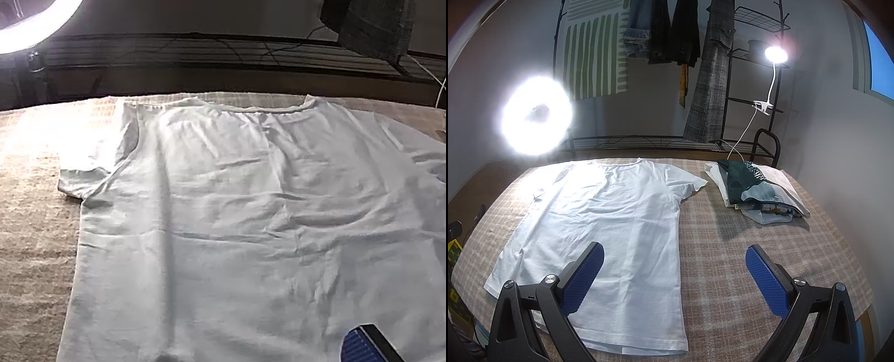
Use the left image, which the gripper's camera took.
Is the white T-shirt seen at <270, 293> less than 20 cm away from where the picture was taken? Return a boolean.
False
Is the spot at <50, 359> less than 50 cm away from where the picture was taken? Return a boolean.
True
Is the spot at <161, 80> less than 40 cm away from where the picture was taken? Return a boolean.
False
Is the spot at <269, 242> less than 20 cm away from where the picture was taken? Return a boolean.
False
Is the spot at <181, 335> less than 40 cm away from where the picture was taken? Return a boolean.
True
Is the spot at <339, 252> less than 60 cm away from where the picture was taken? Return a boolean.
True
